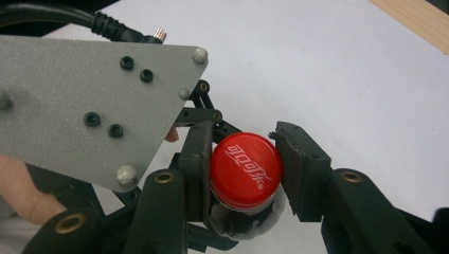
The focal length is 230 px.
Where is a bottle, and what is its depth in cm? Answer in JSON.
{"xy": [248, 198], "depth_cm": 9.8}
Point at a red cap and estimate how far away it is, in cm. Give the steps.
Pixel: (245, 163)
Endpoints: (246, 132), (246, 209)
Apparent span = 209 - 132 = 77 px
Physical span ~ 3.4 cm
Distance = focal length * physical span / apparent span = 230 * 3.4 / 77 = 10.2 cm
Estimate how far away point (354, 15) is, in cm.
35.9
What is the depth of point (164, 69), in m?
0.068
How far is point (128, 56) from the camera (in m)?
0.061
